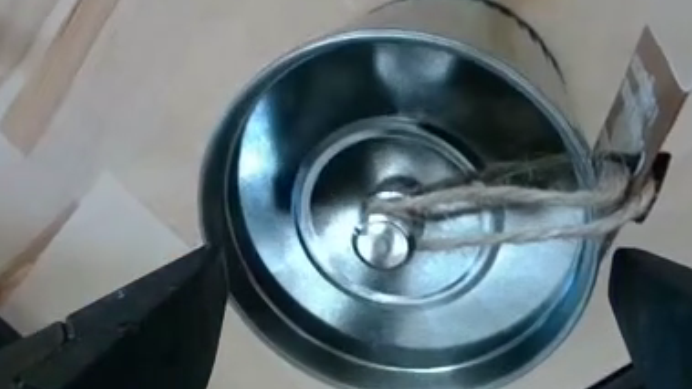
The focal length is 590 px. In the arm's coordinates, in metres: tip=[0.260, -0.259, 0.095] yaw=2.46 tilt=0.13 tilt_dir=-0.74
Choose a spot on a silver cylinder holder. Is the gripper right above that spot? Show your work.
Silver cylinder holder: at (404, 234)
Going straight down, the gripper lands at: (417, 270)
Offset right in the image ≈ -0.003 m
Offset up in the image ≈ 0.010 m
Image right, in the arm's axes = (cos(yaw), sin(yaw)) = (cos(2.46), sin(2.46)) = (-0.777, 0.630)
Image up, in the arm's axes = (-sin(yaw), cos(yaw)) = (-0.630, -0.777)
Move = offset right * image right + offset up * image up = -0.003 * (-0.777, 0.630) + 0.010 * (-0.630, -0.777) = (-0.004, -0.010) m
Target = tip + move = (0.260, -0.259) + (-0.004, -0.010) = (0.256, -0.269) m
Distance to move = sqrt((-0.004)^2 + (-0.010)^2) = 0.011 m
Lined up (within 0.02 m)? 0.011 < 0.02, so yes
